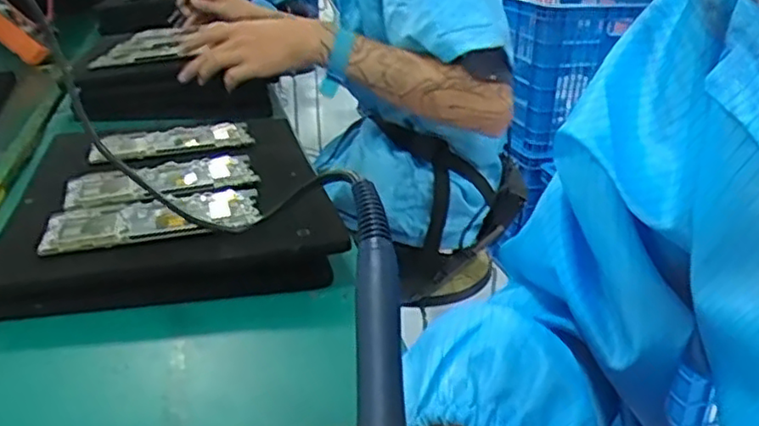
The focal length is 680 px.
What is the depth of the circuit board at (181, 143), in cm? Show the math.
Endpoints: (89, 151), (248, 133)
True size ~ 16.2 cm
Size in pixels = sqrt((248 - 89)**2 + (151 - 133)**2) = 160 px
Distance = focal length * true size / size in pixels = 680 * 16.2 / 160 = 68.8 cm
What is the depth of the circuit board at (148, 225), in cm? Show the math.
Endpoints: (41, 237), (256, 207)
True size ~ 16.6 cm
Size in pixels = sqrt((256 - 41)**2 + (237 - 207)**2) = 217 px
Distance = focal length * true size / size in pixels = 680 * 16.6 / 217 = 52.0 cm
